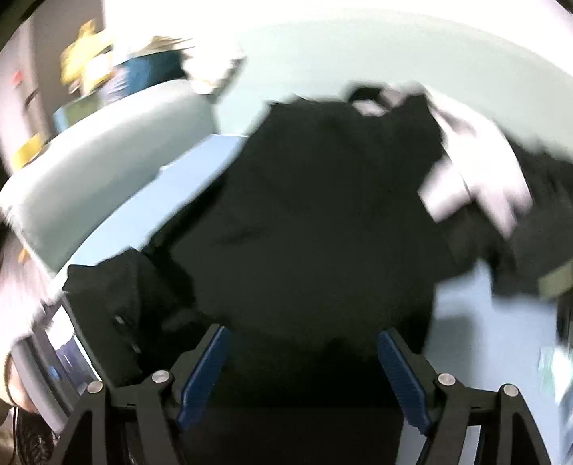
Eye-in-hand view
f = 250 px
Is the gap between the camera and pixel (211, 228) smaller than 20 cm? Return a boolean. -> false
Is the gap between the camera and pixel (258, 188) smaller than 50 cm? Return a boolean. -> true
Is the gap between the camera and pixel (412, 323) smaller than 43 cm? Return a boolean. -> true
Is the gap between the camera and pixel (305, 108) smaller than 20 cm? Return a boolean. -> false
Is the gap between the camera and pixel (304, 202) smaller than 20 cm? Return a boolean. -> false
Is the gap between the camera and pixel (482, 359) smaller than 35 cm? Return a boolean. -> true
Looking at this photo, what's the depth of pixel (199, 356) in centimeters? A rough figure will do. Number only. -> 8
